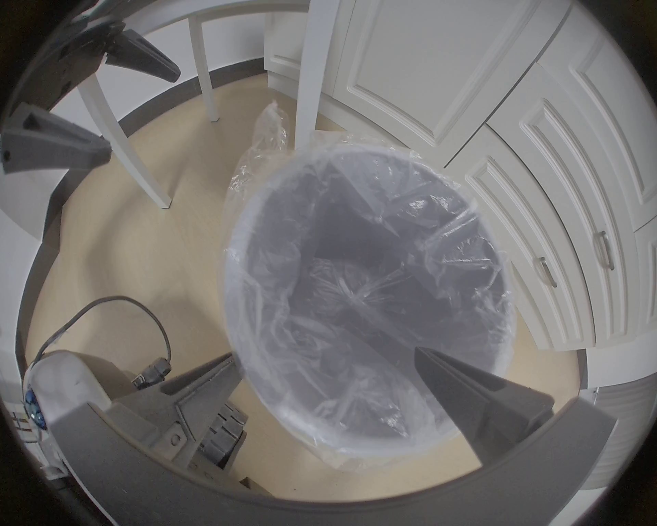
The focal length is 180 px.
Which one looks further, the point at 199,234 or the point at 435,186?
the point at 199,234

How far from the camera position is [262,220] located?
99 millimetres

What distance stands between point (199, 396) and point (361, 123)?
0.643 meters

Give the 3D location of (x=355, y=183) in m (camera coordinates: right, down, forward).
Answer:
(0.023, -0.070, 0.146)

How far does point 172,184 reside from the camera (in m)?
0.346

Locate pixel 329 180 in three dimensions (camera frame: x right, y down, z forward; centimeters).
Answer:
(0.0, -6.7, 13.6)

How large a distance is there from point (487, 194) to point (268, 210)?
19.53 inches

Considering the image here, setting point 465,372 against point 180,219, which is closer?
point 465,372

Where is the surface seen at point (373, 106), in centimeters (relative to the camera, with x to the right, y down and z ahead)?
(12.1, -42.8, 37.8)

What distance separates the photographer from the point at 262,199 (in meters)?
0.099

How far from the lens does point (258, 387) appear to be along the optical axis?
0.067 metres

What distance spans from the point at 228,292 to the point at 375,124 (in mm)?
568

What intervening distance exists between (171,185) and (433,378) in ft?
1.951

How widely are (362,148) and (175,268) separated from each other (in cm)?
39.3

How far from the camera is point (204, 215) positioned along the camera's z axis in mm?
338

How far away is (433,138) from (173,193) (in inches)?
25.89

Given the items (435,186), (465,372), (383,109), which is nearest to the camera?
(465,372)

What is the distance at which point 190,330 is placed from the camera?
267 mm

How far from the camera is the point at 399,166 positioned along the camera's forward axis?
135mm

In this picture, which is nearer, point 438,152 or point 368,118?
point 438,152

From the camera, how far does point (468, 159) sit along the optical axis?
1.008ft

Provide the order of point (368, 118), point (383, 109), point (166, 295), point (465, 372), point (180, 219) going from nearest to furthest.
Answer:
point (465, 372) → point (166, 295) → point (180, 219) → point (383, 109) → point (368, 118)

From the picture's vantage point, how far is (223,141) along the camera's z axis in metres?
0.413
